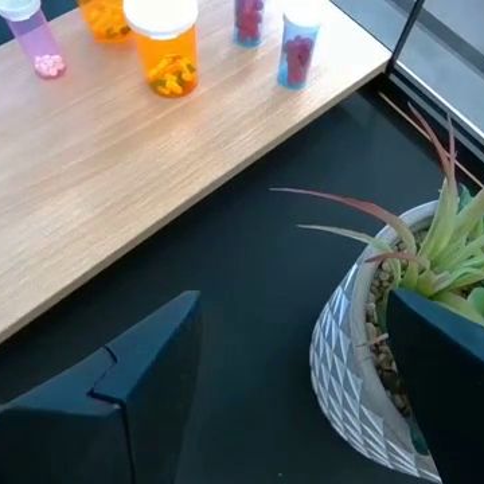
The distance between the lens and the orange medicine bottle located at x=151, y=20 is 26.1 cm.
The end effector points straight at the orange medicine bottle located at x=151, y=20 after shifting 7.8 cm to the left and 8.8 cm up.
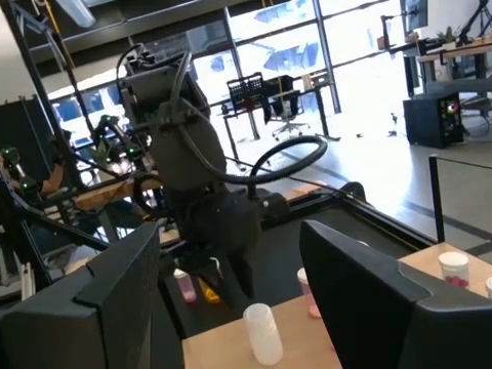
The distance between the lens and the pale round cap located at x=452, y=259 is 35.3 cm.
The end effector points straight at the pale round cap located at x=452, y=259 after shifting 25.0 cm to the right and 14.2 cm down.
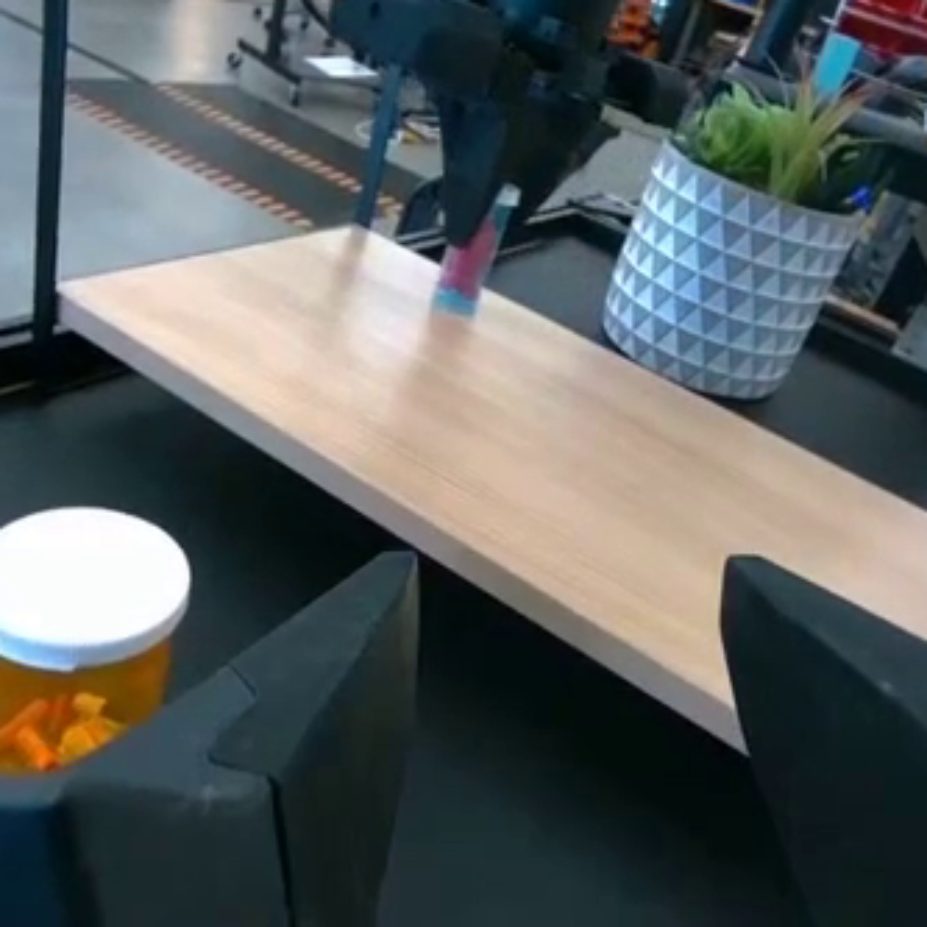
The distance between the lens and the pale round cap located at x=79, y=577 is 19.1 cm.
